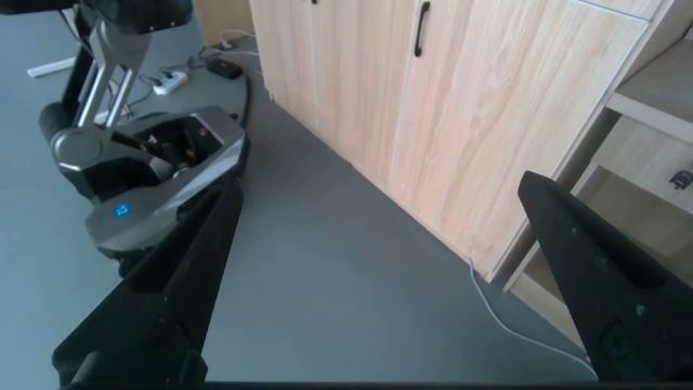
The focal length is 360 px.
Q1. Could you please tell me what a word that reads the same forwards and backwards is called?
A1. It is called a palindrome.

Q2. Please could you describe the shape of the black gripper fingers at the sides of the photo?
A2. They are long and angular, narrowing towards their tips.

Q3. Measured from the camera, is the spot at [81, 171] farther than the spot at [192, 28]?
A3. No

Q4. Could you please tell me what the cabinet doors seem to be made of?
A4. Light-coloured wood or wood-effect board

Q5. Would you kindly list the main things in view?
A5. There are wooden cabinets, an open shelf unit, a grey and black machine, some cables, a power strip, a floor and two black gripper fingers.

